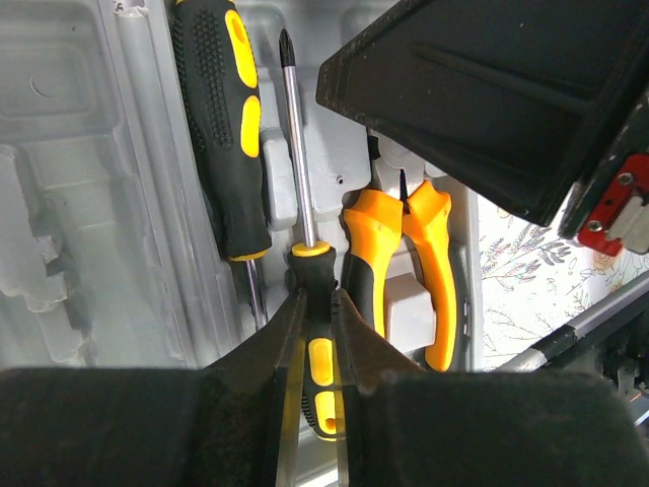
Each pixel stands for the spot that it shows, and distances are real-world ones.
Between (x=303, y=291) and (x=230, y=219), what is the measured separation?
0.037 meters

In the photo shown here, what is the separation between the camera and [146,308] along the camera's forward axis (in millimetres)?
136

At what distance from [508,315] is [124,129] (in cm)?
21.4

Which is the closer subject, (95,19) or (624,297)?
(95,19)

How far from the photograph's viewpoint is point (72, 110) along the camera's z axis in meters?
0.124

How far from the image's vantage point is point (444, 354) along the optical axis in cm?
18.1

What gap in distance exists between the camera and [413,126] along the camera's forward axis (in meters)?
0.105

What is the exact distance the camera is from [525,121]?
0.279 ft

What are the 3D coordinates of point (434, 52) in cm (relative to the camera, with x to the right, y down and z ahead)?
(2.6, -4.7, 9.5)

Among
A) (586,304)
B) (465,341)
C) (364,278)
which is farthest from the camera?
(586,304)

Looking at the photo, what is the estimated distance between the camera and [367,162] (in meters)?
0.149

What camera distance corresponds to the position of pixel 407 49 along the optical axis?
0.099 meters

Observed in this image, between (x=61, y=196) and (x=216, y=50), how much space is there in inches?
2.61

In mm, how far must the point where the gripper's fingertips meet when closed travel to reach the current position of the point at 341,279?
15

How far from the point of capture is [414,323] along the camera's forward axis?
171 millimetres

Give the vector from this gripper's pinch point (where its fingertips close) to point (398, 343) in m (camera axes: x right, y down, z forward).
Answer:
(0.035, 0.022, 0.021)

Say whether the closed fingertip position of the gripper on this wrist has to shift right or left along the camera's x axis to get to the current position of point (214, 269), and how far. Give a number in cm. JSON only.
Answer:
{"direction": "left", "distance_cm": 3.3}

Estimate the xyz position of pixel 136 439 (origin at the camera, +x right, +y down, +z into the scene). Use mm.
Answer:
(-15, 15, 31)

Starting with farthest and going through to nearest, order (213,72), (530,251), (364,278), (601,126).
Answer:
(530,251) > (364,278) > (213,72) > (601,126)

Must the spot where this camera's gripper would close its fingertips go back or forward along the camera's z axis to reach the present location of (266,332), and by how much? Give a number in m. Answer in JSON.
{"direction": "back", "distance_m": 0.049}

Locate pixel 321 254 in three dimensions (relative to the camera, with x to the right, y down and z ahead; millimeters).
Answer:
(-2, 2, 140)

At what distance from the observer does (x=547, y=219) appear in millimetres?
82

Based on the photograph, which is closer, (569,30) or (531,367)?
(569,30)

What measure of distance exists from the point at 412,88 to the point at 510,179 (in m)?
0.035

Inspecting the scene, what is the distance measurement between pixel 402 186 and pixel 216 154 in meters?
0.075

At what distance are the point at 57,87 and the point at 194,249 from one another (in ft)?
0.215

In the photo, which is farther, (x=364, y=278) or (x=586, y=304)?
(x=586, y=304)
